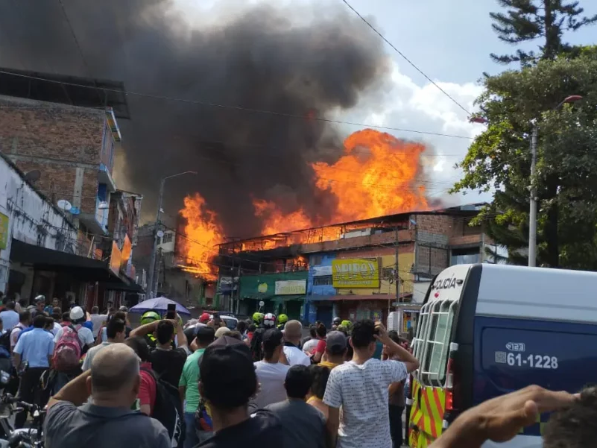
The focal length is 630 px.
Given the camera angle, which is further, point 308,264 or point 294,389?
point 308,264

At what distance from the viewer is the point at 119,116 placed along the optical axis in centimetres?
3335

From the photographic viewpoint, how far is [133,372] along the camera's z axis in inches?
103

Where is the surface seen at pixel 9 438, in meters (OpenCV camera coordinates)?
(-1.89, 1.40, 4.14)

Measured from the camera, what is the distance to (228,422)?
239 cm

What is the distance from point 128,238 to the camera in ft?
133

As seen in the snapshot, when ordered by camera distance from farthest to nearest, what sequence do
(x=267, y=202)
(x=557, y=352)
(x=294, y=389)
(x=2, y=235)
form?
(x=267, y=202), (x=2, y=235), (x=557, y=352), (x=294, y=389)

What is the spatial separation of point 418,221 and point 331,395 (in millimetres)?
32211

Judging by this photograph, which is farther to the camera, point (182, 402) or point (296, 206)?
point (296, 206)

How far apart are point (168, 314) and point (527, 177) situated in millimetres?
12830

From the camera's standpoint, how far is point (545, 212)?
59.3ft

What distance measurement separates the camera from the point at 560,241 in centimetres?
1829

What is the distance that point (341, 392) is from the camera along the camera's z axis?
4199 millimetres

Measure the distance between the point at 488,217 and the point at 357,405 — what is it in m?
18.0

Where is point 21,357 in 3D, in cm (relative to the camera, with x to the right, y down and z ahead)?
(-341, 164, 779)

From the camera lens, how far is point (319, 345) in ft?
29.2

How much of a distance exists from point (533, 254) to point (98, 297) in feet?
97.0

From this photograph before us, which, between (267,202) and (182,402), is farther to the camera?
(267,202)

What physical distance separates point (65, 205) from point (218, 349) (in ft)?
82.3

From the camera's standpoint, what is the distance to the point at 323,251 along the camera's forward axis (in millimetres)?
41762

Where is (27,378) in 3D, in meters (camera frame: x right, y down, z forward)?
(-3.31, 1.89, 7.73)

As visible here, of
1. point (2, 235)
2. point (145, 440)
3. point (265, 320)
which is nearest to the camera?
point (145, 440)

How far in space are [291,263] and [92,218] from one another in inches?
758
